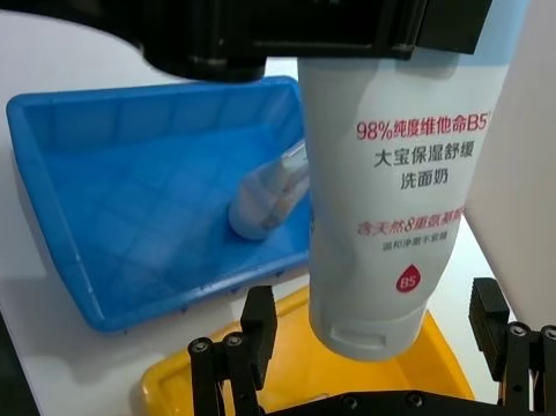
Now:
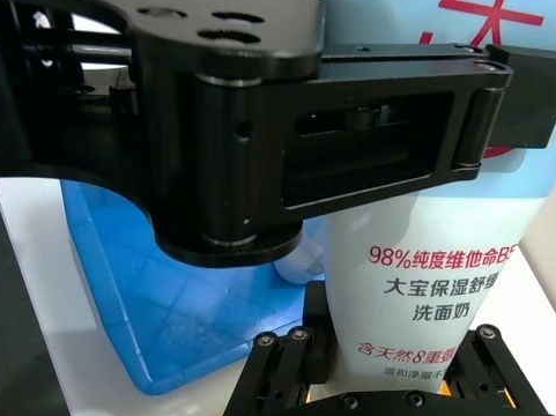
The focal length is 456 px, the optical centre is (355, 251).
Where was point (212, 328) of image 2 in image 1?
[165, 280]
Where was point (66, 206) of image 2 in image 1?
[15, 144]
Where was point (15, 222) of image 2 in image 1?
out of view
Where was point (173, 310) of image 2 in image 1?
[126, 260]
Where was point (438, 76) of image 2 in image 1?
out of view
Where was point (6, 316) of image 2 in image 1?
out of view
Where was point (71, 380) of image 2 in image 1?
[20, 324]
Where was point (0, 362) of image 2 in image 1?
out of view
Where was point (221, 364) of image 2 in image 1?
[174, 307]
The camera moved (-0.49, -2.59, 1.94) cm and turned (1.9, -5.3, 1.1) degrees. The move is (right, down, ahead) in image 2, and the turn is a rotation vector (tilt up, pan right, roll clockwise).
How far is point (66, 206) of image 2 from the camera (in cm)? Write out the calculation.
In image 1: (15, 144)
Lens distortion: too large to triangulate
Depth ≈ 31.9 cm
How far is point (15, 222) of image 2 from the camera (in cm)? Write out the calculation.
In image 1: out of view, so can't triangulate
Depth ≈ 36.7 cm
